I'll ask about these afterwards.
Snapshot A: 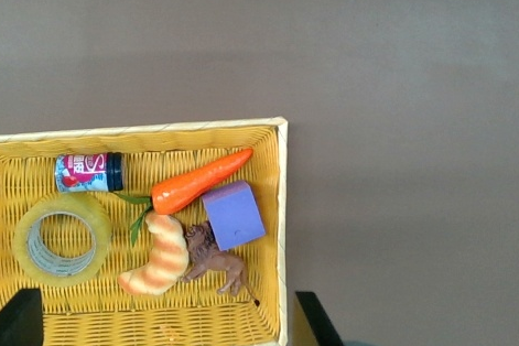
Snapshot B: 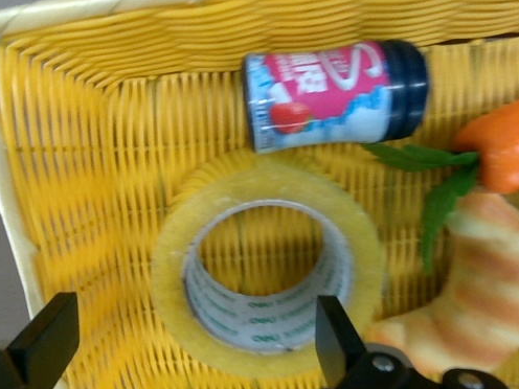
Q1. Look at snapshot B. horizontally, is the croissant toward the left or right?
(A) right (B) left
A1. (A)

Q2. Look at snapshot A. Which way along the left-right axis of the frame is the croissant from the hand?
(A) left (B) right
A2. (A)

